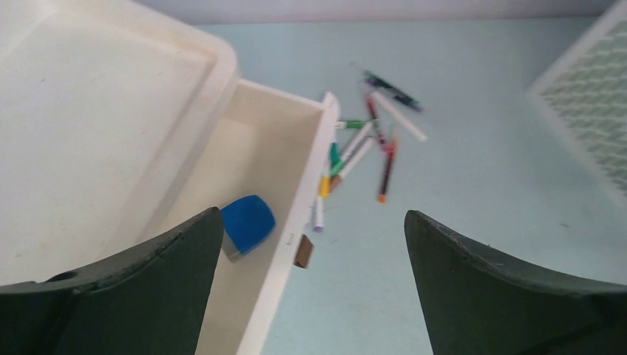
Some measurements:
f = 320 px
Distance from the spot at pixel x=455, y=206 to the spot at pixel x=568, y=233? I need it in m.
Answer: Approx. 0.178 m
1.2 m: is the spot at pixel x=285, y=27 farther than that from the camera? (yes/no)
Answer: No
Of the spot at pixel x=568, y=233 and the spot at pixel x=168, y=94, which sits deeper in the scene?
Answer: The spot at pixel x=568, y=233
